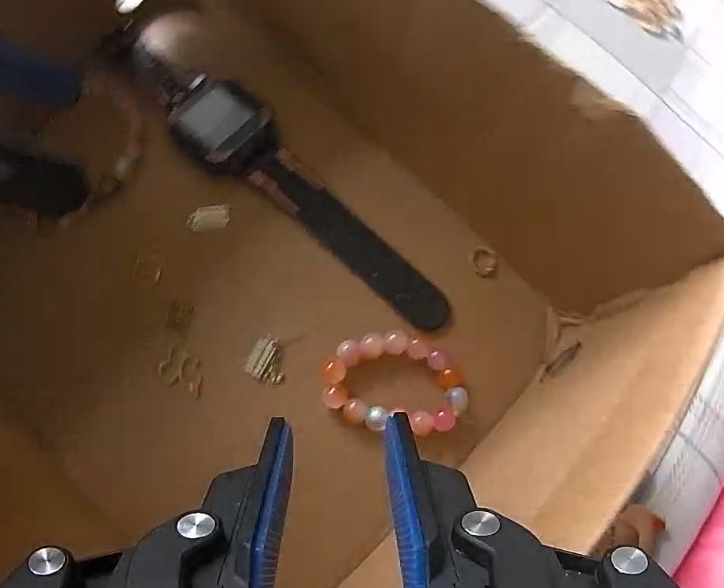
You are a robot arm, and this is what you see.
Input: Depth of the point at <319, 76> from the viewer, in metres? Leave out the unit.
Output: 0.221
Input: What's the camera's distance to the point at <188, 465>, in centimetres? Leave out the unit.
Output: 17.7
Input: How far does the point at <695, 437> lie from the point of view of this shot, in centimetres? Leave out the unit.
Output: 18.8
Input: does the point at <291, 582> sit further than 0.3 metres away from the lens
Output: no
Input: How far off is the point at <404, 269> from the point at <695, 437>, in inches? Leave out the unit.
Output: 6.5
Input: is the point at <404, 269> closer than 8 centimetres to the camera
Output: no
